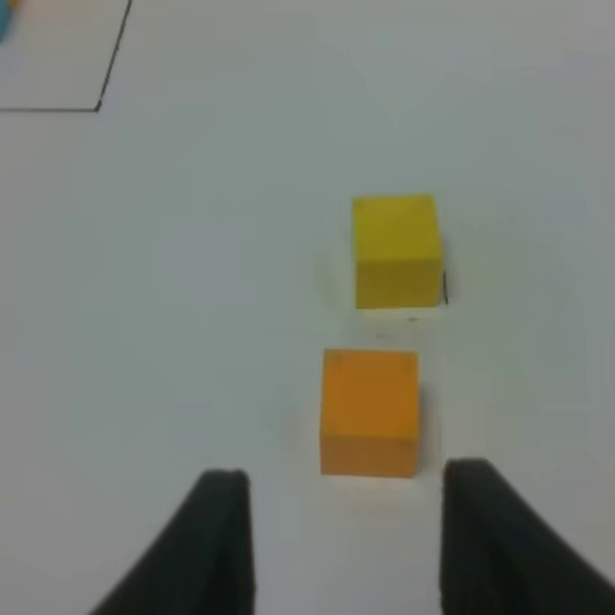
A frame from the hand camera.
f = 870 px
> The yellow cube located at (x=398, y=242): still ahead of the fingertips after they advance 40 cm in the direction they face?
No.
> Work out how far left or right the yellow cube located at (x=398, y=242) is from the claw. Tell me briefly.
Looks like 4.1 cm right.
> How far left/right must the TCP travel to sit in line with the orange block located at (x=369, y=427)? Tell me briefly.
2.3 cm right to line up with the orange block located at (x=369, y=427).
> Along the approach vector, what's the offset from the TCP to the orange block located at (x=369, y=427)? Tell me briefly.
It's 20.9 cm.
